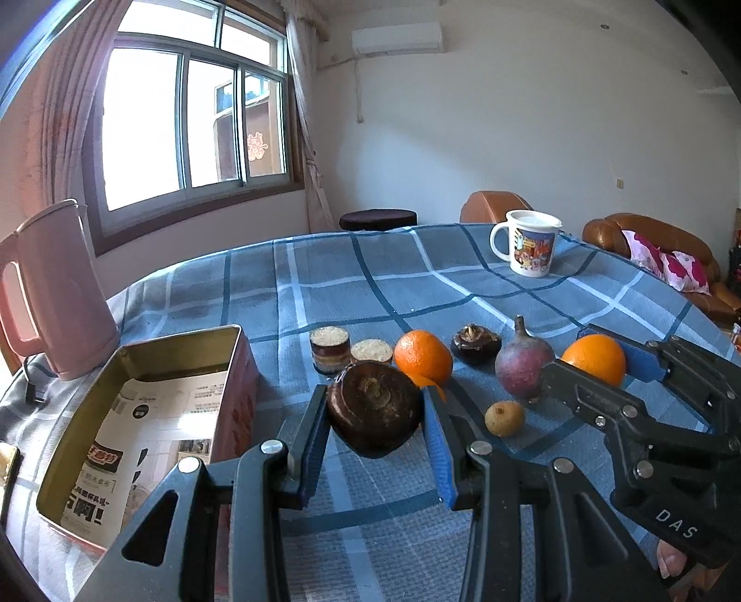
Operator: If the dark brown fruit at (374, 404) is going to bump into the smaller orange fruit at (595, 354) by moving sideways, it has to move which way in the picture, left or right?
[A] left
[B] right
Robot: [B] right
Operator: Moving a pointer leftward across the image, is the dark brown fruit at (374, 404) reached after the smaller orange fruit at (595, 354)?
[A] yes
[B] no
Robot: [A] yes
